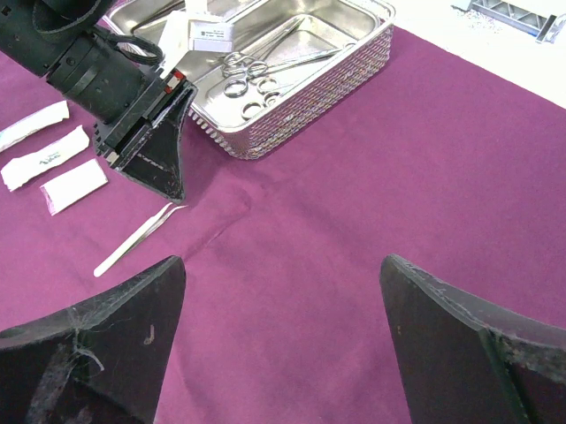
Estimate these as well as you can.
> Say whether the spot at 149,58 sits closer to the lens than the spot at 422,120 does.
Yes.
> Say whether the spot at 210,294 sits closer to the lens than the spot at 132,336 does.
No.
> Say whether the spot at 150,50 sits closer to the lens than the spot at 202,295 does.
Yes.
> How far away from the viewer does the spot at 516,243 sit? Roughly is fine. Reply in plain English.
The distance from the camera to the spot at 516,243 is 34 cm.
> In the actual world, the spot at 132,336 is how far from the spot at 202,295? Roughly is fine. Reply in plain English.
From the spot at 132,336 to the spot at 202,295 it is 27 cm.
